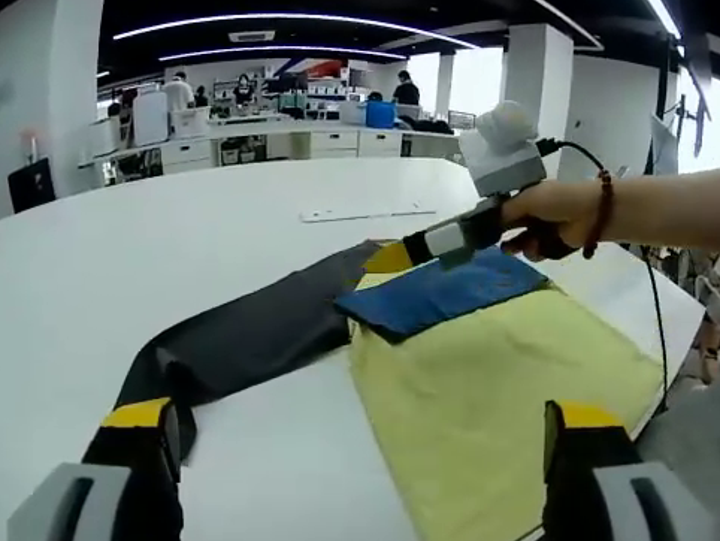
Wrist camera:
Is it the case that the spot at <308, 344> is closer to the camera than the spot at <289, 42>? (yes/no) Yes
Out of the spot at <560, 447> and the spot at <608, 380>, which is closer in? The spot at <560, 447>
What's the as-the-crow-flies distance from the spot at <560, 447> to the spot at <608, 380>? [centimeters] 30.2 centimetres
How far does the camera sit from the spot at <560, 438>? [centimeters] 7.0 centimetres
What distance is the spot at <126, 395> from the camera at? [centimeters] 21.1 centimetres
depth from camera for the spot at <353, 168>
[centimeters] 98.2 centimetres
